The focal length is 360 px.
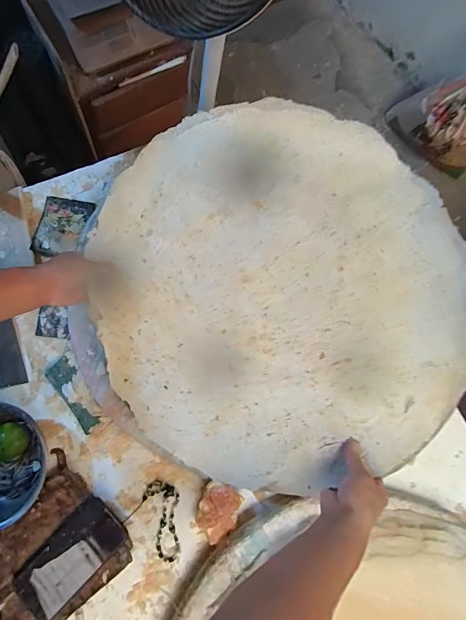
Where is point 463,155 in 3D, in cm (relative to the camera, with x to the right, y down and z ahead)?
(85.2, -59.5, 145.0)

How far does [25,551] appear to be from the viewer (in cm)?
50.8

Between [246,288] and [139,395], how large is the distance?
0.769ft

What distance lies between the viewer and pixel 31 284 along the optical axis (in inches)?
15.93

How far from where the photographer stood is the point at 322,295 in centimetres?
60.3

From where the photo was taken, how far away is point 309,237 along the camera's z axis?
0.61m

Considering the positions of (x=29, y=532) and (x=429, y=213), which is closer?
(x=29, y=532)

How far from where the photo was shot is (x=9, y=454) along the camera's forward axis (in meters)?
0.50

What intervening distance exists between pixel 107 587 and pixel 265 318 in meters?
0.46

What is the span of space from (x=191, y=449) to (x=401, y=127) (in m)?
1.54

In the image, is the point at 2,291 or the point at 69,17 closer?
the point at 2,291

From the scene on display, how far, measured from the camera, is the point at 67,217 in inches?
23.80

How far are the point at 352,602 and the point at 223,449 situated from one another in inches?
10.53

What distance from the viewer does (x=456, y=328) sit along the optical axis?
0.59 metres

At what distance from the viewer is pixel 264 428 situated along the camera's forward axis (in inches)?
21.46

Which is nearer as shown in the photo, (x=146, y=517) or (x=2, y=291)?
(x=2, y=291)

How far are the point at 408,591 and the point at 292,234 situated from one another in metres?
0.53

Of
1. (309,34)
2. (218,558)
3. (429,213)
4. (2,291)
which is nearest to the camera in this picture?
(2,291)

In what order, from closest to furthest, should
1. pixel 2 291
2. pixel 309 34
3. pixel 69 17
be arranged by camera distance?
1. pixel 2 291
2. pixel 69 17
3. pixel 309 34

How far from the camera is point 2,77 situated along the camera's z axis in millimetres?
488

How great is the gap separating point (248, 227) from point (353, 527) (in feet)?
1.40

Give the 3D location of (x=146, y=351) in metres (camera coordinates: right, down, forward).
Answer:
(-0.136, 0.060, 0.536)

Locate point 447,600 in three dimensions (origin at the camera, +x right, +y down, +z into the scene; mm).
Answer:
(284, 395, 572)
